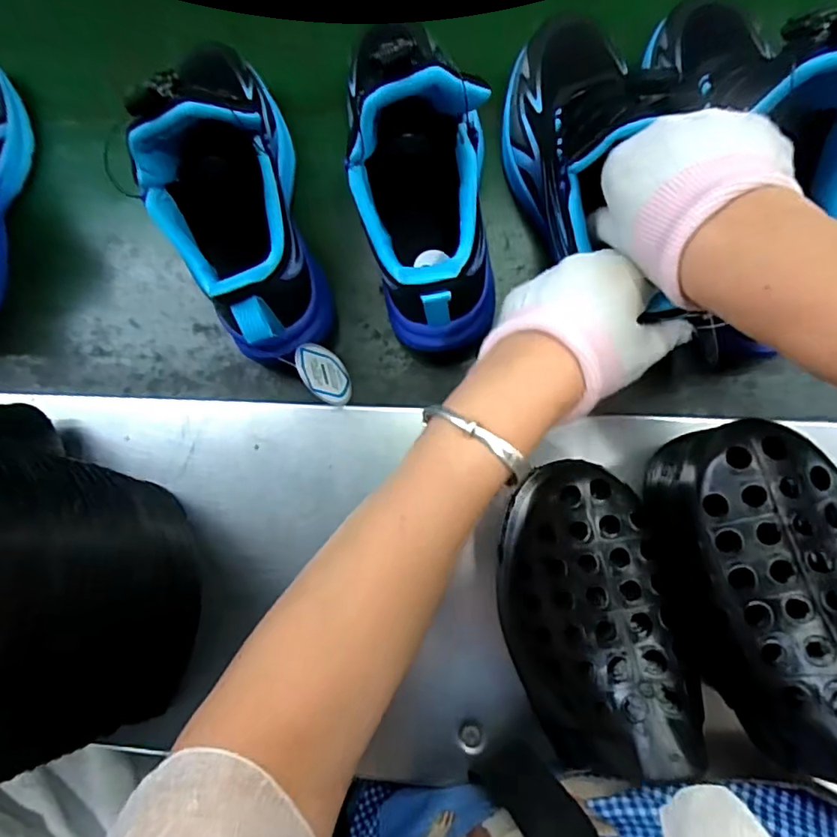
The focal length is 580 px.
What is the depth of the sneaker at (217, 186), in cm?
37.4
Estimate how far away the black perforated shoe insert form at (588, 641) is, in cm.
29.0
